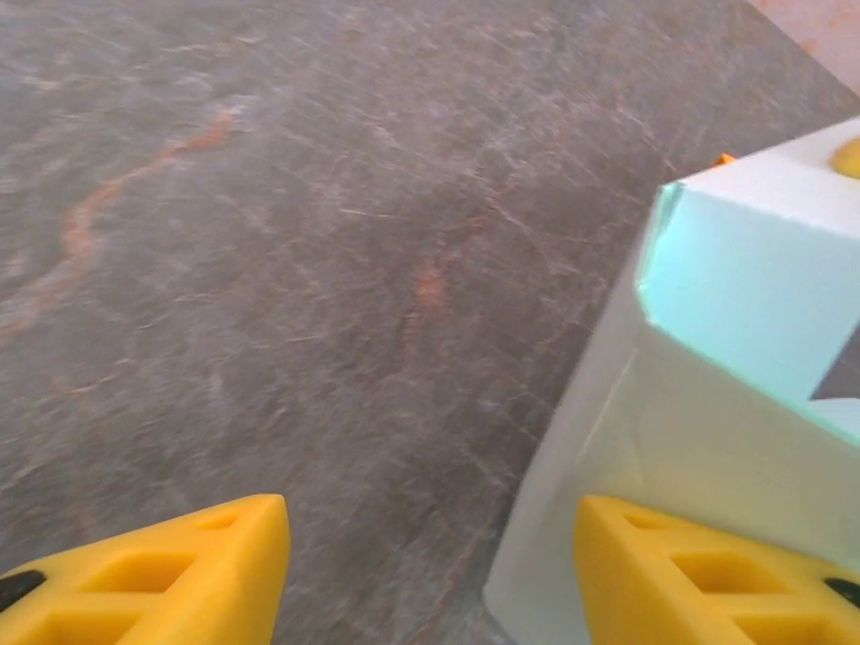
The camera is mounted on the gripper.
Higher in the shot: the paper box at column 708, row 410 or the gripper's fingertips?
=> the paper box at column 708, row 410
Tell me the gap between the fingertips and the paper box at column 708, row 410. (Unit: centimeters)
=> 4.9cm
